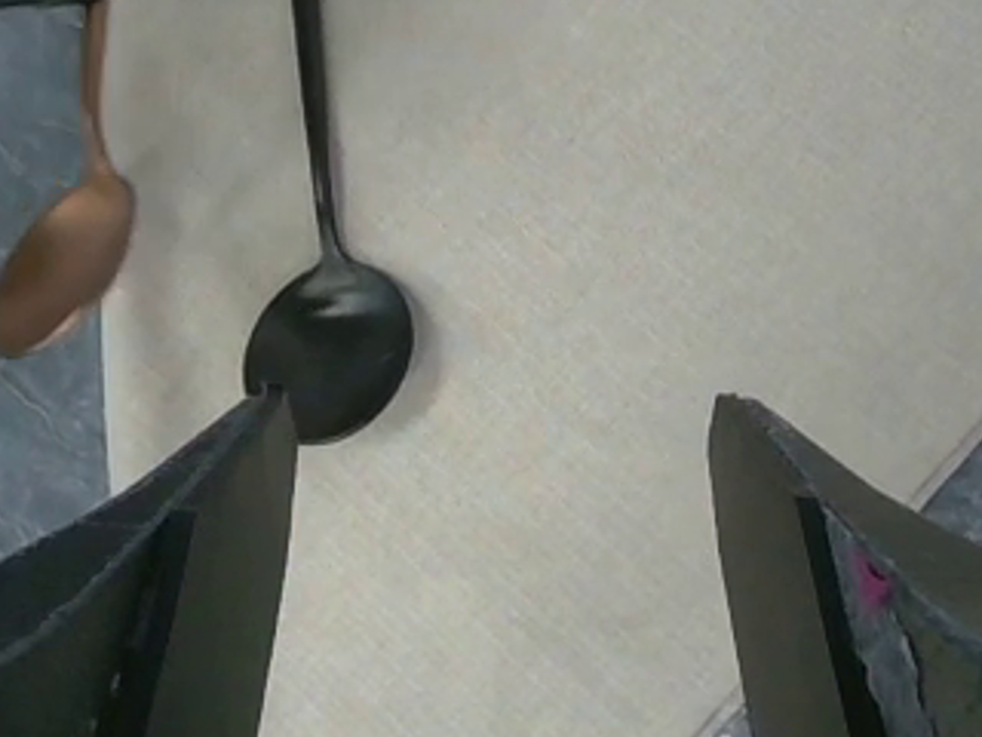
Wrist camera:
Query: how far do I still have to push forward to be even with the black spoon at (x=332, y=336)
I need it in centimeters. Number only.
Result: 11.4
Query: How much do the fingers need to go left or right to get in line with the beige napkin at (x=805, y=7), in centimeters? Number only. Count right as positive.
Result: +7.9
Query: How far must you still advance to be level with the beige napkin, in centimeters? Number only.
Result: 17.3
Query: The copper spoon at (x=62, y=268): left or right of the hand?
Result: left
Query: Relative to my gripper, is the black spoon at (x=332, y=336) on the left or the right?
Result: left
Query: What is the projected distance from the fingertips to the copper spoon at (x=62, y=268) along the approach direction, in centimeters? Number only.
Result: 10.3
